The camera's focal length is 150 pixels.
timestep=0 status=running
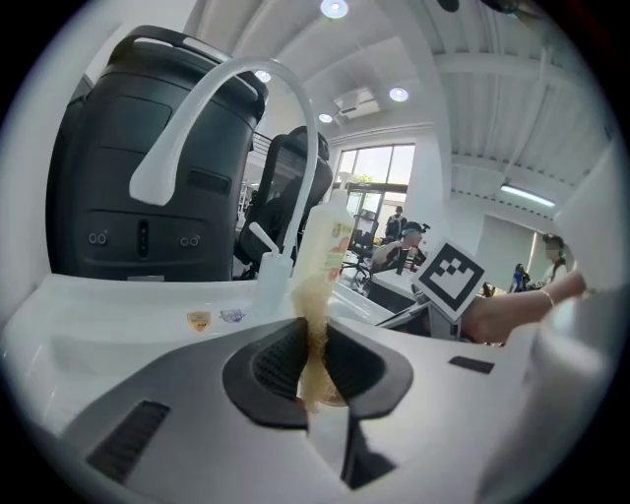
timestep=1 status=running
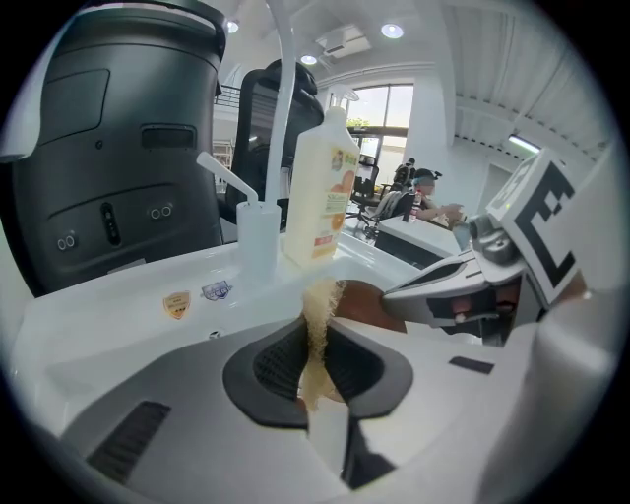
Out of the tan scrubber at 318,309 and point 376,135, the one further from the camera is point 376,135.
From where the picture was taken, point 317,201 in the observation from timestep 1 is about 21 cm away.
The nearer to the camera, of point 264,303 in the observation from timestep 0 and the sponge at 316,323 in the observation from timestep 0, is the sponge at 316,323 in the observation from timestep 0.
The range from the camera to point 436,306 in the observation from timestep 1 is 9 cm.
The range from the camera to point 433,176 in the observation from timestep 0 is 336 cm.
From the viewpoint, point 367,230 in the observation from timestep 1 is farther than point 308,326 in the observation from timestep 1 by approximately 228 cm.
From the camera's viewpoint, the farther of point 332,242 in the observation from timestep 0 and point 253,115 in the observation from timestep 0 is point 253,115 in the observation from timestep 0.
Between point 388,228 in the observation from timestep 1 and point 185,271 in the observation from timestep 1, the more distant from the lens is point 388,228 in the observation from timestep 1.
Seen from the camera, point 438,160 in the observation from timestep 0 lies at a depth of 318 cm.
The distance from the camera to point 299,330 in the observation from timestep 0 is 8 cm.
